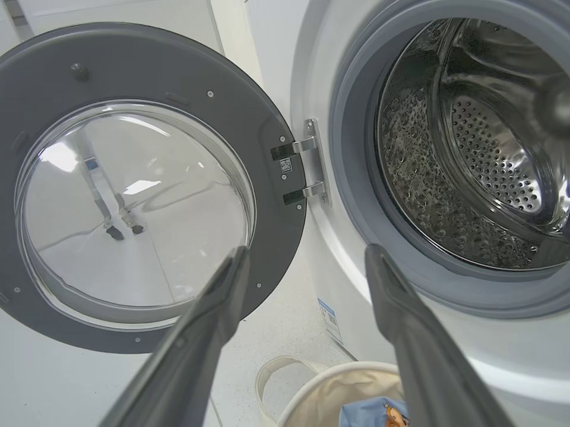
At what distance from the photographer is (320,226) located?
52.4 cm

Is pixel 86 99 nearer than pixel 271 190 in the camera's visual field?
Yes

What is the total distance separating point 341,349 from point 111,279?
0.525 m

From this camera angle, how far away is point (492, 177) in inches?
22.24

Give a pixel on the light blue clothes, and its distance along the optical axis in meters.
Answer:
[370, 412], 0.340 meters

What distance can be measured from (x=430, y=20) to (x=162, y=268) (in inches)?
16.92

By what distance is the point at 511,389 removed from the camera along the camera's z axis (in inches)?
11.28

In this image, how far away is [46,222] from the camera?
14.62 inches

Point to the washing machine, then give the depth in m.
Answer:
[552,379], 0.258 m

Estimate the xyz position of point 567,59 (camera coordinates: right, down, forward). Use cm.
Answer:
(18.1, -9.9, 16.6)

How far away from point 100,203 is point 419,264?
0.434 m

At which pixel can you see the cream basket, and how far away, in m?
(327, 385), 0.430 m

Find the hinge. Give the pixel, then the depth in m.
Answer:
[309,169], 0.481 m

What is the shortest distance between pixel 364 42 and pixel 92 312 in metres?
0.490

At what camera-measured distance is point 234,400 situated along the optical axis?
2.144ft

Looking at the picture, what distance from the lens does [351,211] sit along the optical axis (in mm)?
444

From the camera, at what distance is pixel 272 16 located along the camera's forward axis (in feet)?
1.289

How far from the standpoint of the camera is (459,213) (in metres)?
0.599

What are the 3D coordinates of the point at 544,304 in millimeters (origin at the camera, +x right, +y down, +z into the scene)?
(235, 83, 243)

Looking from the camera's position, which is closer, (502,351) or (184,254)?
(502,351)

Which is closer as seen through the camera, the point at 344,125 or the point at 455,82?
the point at 344,125
